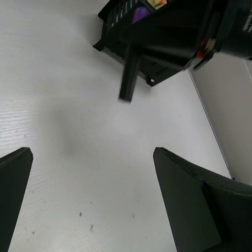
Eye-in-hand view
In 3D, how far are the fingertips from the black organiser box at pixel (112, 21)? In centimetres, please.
35
